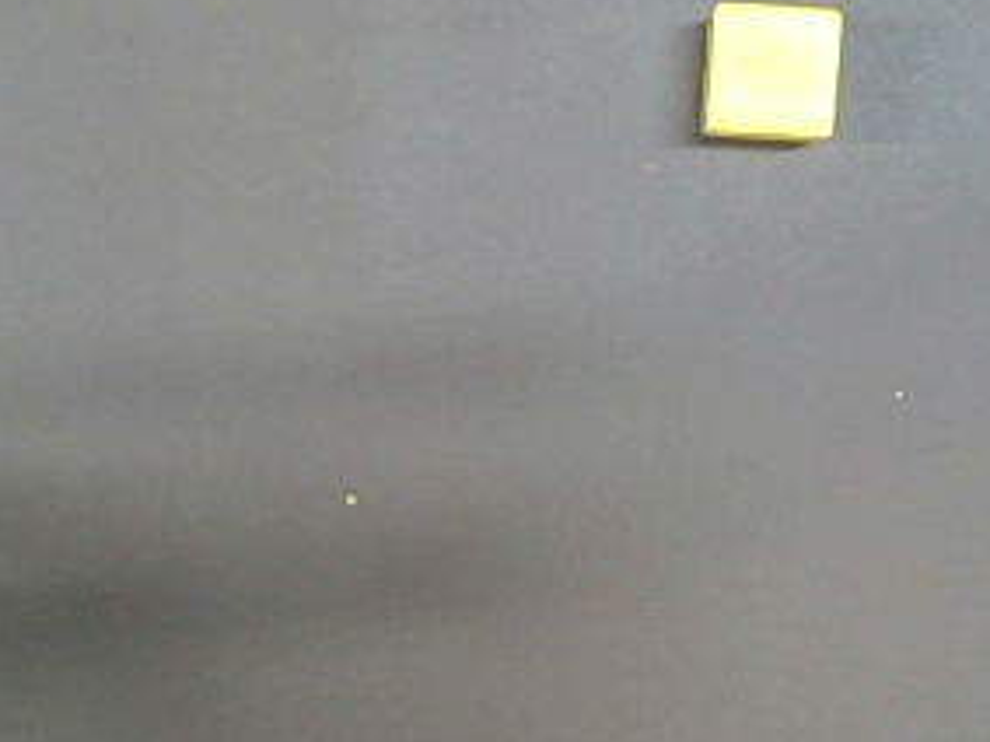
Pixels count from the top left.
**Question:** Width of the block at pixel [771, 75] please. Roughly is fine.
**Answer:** 5 cm

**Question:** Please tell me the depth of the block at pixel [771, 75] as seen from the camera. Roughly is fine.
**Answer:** 53 cm

